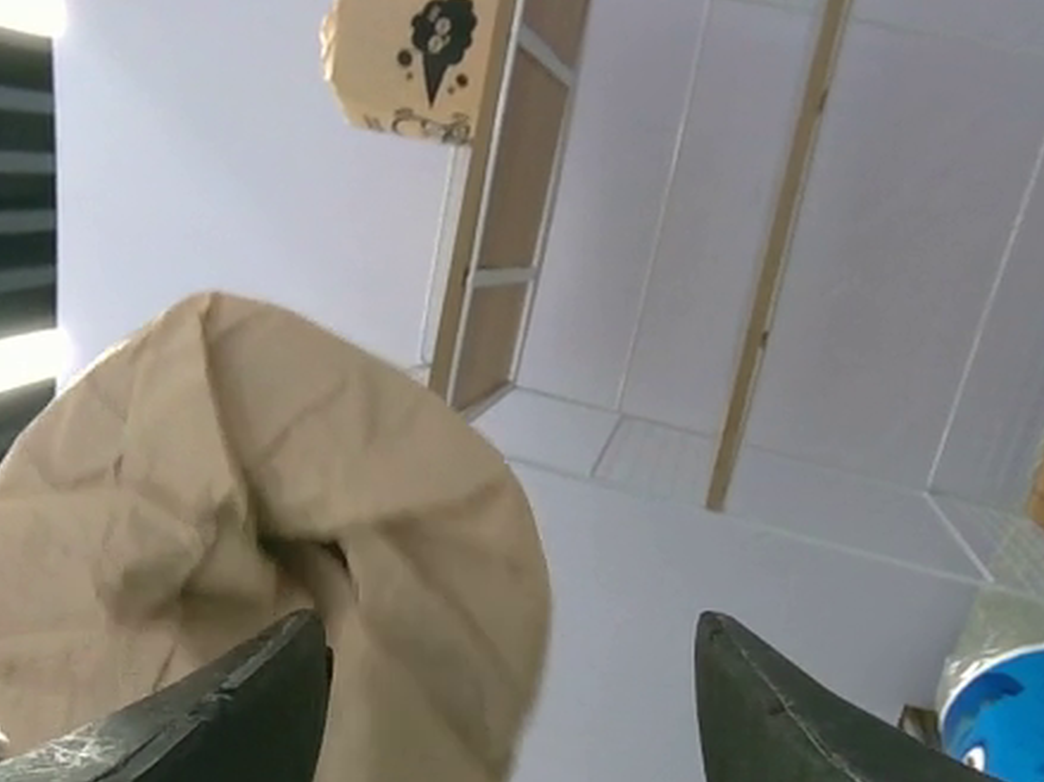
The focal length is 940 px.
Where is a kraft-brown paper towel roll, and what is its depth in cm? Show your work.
Position in the image: (234, 436)
Edges: (12, 452), (519, 734)
Span in the image = √((519 - 12)² + (734 - 452)²) = 580 px
Actual span ≈ 10.5 cm
Depth = focal length · actual span / span in the image = 940 · 10.5 / 580 = 17.0 cm
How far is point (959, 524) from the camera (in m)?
0.705
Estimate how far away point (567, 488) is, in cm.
82.8
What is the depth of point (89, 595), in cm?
15.7
